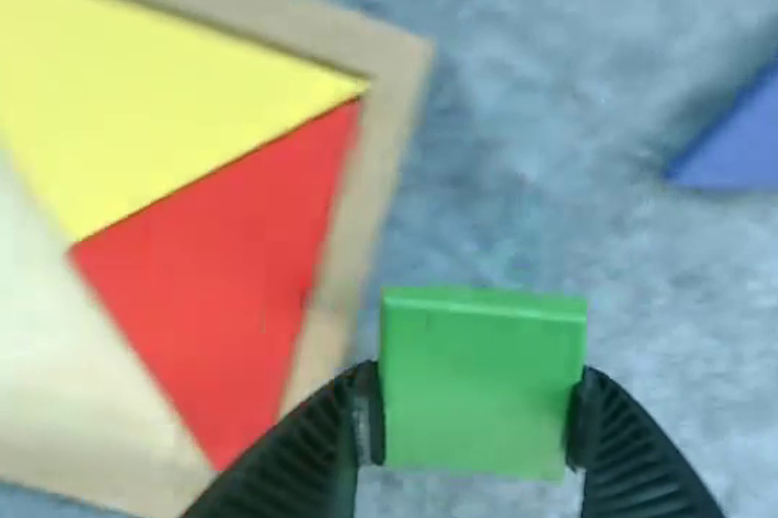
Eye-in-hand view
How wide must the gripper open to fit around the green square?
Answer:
3.4 centimeters
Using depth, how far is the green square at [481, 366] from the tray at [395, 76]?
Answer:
5.7 centimeters
